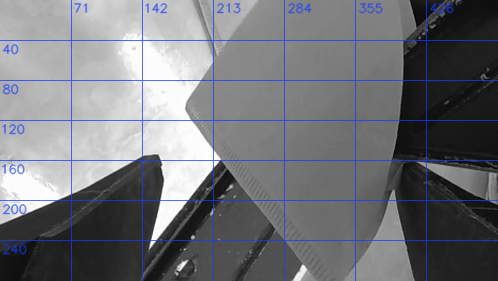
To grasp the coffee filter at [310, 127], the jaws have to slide right.
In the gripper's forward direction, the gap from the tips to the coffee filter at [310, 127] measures 1.0 cm.
